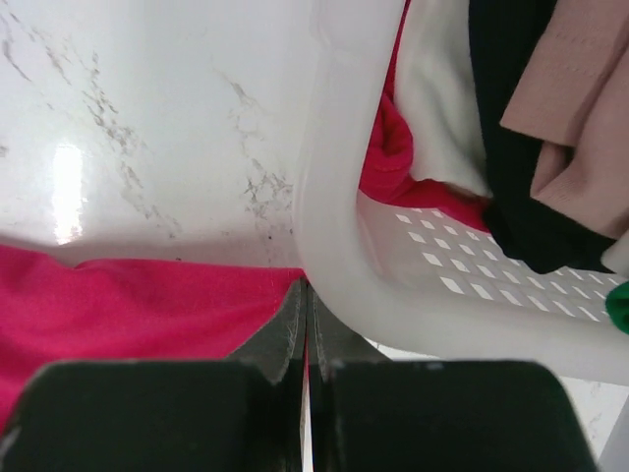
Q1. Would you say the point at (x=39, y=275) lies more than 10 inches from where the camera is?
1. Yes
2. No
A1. 2

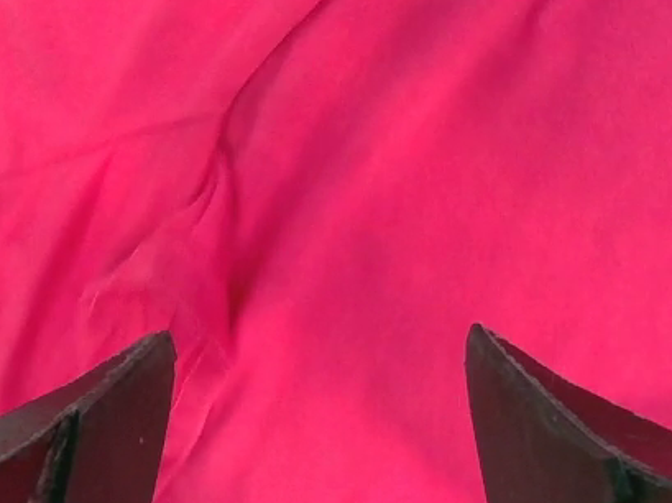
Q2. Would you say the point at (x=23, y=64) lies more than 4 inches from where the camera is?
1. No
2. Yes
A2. 2

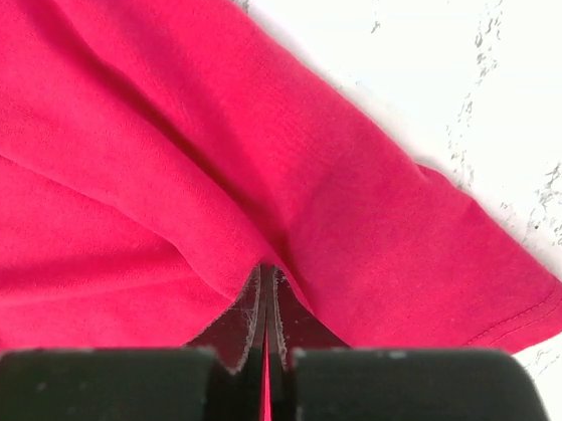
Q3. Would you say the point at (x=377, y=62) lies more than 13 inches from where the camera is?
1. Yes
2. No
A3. 2

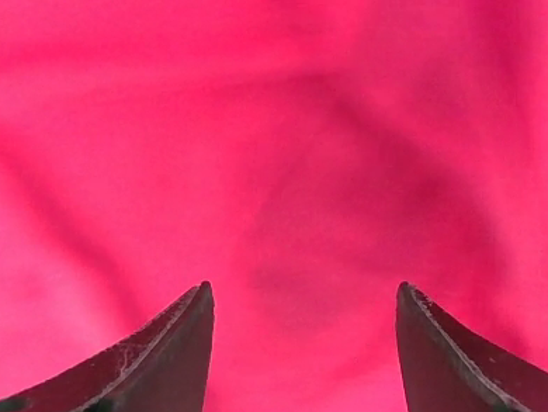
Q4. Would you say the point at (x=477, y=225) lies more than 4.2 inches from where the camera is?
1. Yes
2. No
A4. 1

